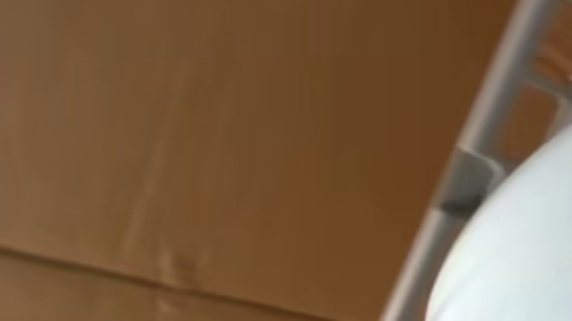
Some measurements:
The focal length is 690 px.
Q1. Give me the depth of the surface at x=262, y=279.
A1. 54.3cm or so.

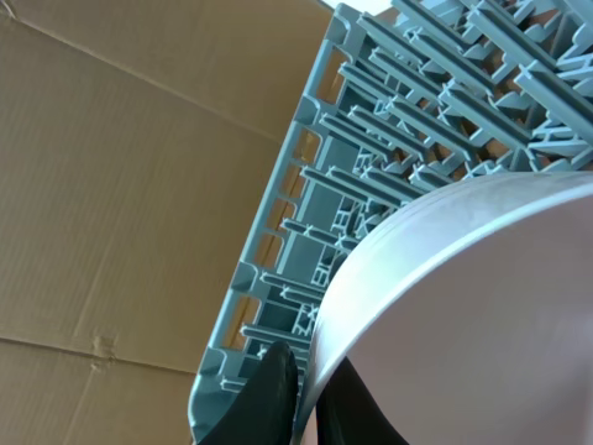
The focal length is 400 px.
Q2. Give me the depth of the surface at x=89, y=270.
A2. 54.5cm or so.

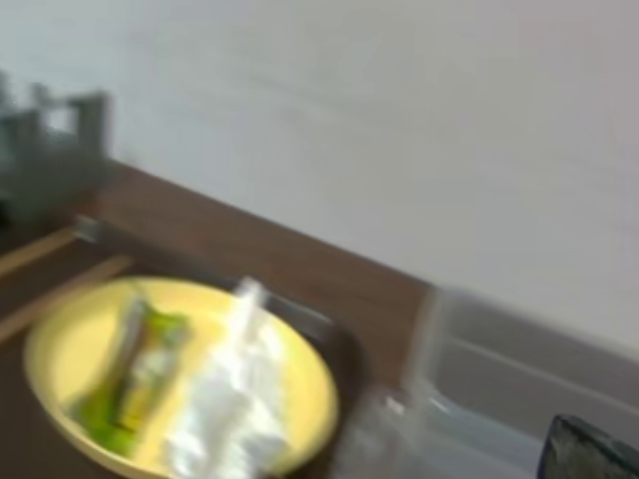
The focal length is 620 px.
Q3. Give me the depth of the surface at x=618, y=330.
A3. 59.7cm or so.

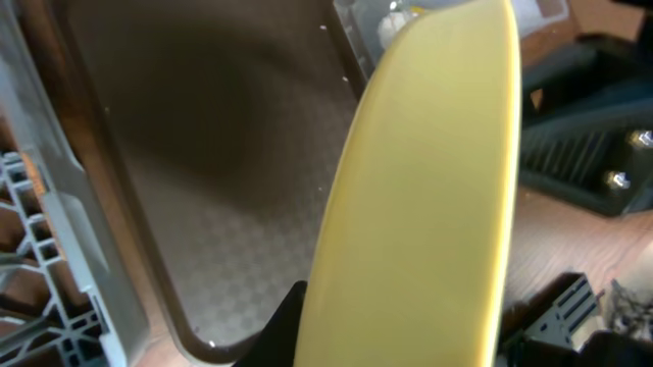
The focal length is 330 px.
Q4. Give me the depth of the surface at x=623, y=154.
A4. 14.1cm or so.

